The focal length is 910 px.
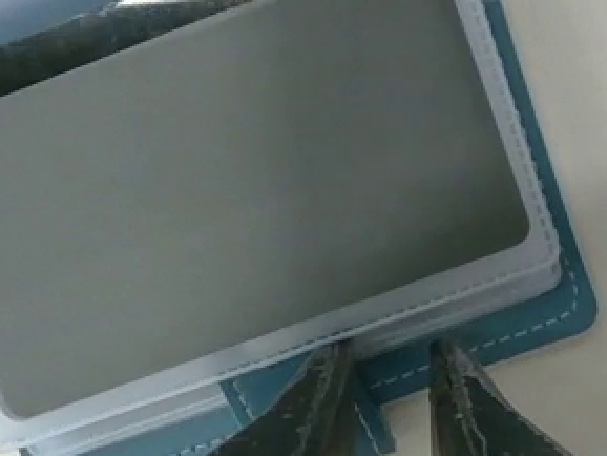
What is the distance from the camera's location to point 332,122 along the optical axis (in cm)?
13.4

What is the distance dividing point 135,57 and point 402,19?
3.9cm

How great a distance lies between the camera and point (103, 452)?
0.512ft

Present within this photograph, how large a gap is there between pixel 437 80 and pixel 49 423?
79 mm

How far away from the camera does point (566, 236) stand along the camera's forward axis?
0.152m

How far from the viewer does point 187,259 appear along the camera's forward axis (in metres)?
0.139

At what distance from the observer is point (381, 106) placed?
13.3 centimetres

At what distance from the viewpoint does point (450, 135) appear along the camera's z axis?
5.21 inches

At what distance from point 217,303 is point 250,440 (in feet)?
0.140

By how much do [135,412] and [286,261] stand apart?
0.035 meters

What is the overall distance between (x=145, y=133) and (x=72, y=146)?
1.1cm

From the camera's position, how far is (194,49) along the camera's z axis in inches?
5.30

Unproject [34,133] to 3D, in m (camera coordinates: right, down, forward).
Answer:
(-0.039, -0.014, 0.138)

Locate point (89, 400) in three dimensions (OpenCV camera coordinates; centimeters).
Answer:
(-3.2, 2.7, 14.3)

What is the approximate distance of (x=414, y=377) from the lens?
15.1cm

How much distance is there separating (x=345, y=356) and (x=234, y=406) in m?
0.023

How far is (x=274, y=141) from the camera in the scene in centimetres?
13.5

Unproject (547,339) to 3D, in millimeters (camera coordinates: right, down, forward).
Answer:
(42, 19, 153)
